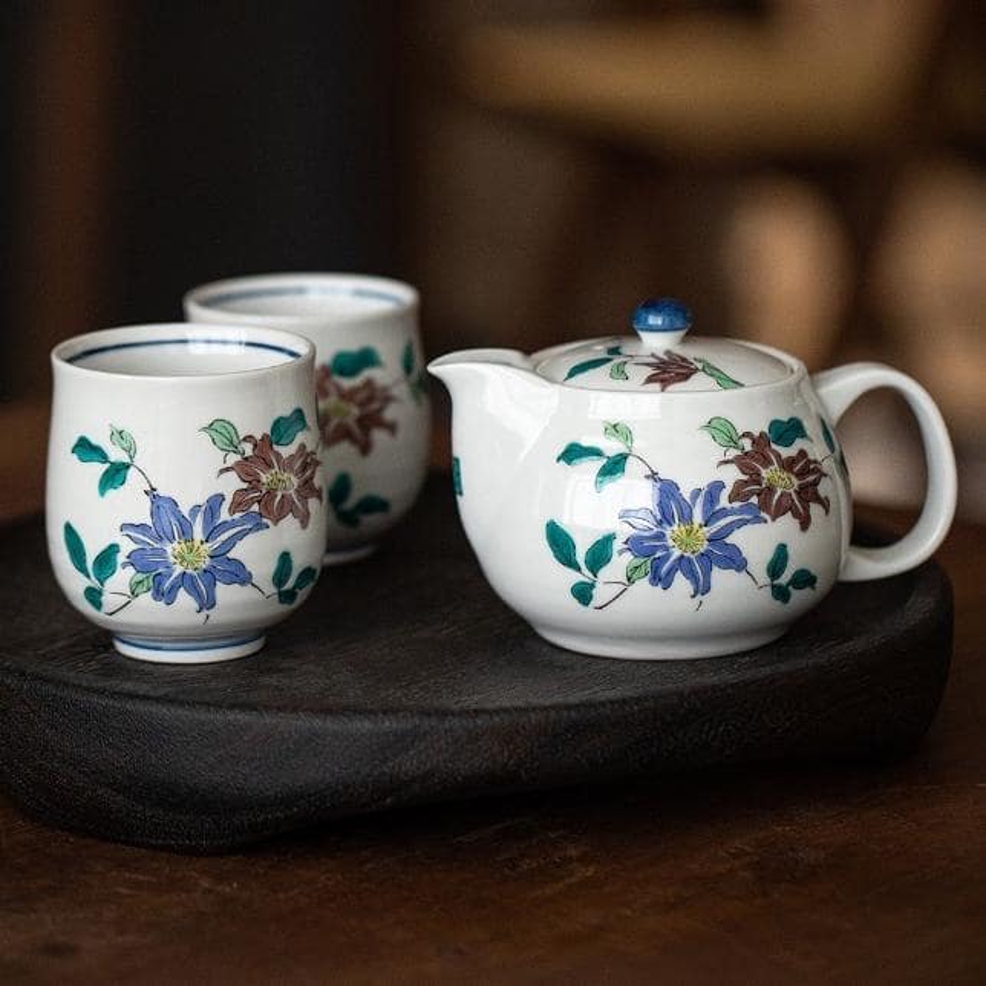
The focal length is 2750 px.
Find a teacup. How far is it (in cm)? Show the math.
Location: (184, 486)
Opposite edges: (181, 323), (190, 660)
Apparent span = sqrt((190 - 181)^2 + (660 - 323)^2) = 337 px
Physical span: about 9.0 cm
Depth = focal length * physical span / apparent span = 2750 * 9.0 / 337 = 73.4 cm
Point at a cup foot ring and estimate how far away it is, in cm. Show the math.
Location: (189, 649)
Opposite edges: (117, 649), (262, 645)
Apparent span = sqrt((262 - 117)^2 + (649 - 645)^2) = 145 px
Physical span: about 4.0 cm
Depth = focal length * physical span / apparent span = 2750 * 4.0 / 145 = 75.9 cm
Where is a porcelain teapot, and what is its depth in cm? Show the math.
Location: (668, 487)
Opposite edges: (457, 473), (953, 506)
Apparent span = sqrt((953 - 457)^2 + (506 - 473)^2) = 497 px
Physical span: about 13.4 cm
Depth = focal length * physical span / apparent span = 2750 * 13.4 / 497 = 74.1 cm
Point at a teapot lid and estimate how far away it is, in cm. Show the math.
Location: (660, 357)
Opposite edges: (535, 357), (792, 366)
Apparent span = sqrt((792 - 535)^2 + (366 - 357)^2) = 257 px
Physical span: about 7.1 cm
Depth = focal length * physical span / apparent span = 2750 * 7.1 / 257 = 76.0 cm
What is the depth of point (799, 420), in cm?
74.8
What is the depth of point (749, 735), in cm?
72.3
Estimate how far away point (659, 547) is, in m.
0.730
